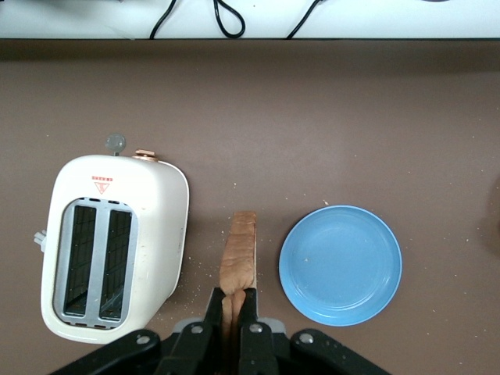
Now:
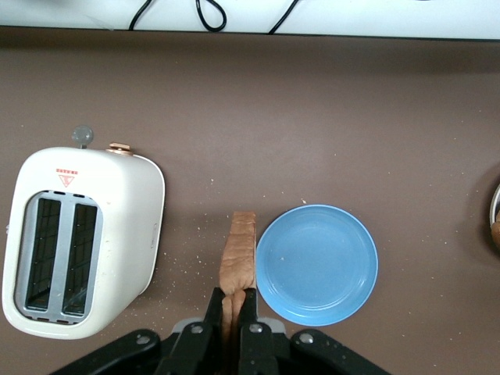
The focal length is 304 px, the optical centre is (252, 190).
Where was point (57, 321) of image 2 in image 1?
[94, 326]
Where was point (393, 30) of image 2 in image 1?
[409, 32]
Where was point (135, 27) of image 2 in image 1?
[156, 36]
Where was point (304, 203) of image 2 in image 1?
[326, 204]
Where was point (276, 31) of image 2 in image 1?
[294, 36]
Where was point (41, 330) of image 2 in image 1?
[79, 335]
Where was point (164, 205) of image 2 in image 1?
[188, 209]
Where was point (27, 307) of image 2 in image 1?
[65, 313]
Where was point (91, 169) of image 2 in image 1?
[125, 175]
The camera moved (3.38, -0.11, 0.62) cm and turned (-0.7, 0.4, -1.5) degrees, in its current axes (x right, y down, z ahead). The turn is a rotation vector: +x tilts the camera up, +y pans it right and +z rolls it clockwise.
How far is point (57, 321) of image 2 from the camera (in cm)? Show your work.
In image 1: (94, 326)
Lens distortion: small
Without the rotation = (94, 326) rotated by (0.7, -0.4, 1.5) degrees = (89, 318)
Shift in x = 89 − 57 = 32 px
Pixels from centre = 89 − 252 = -163 px
Depth = (focal length × move right − pixels from centre × move ahead) ÷ shift = (304 × 3.38 − (-163) × 0.62) ÷ 32 = (1027.52 − (-101.06)) ÷ 32 = 1128.58 ÷ 32 = 35.3 cm
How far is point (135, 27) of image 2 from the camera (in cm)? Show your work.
In image 1: (156, 36)
Lens distortion: small
Without the rotation = (156, 36) rotated by (0.7, -0.4, 1.5) degrees = (157, 28)
Shift in x = 157 − 135 = 22 px
Pixels from centre = 157 − 252 = -95 px
Depth = (focal length × move right − pixels from centre × move ahead) ÷ shift = (304 × 3.38 − (-95) × 0.62) ÷ 22 = (1027.52 − (-58.9)) ÷ 22 = 1086.42 ÷ 22 = 49.4 cm
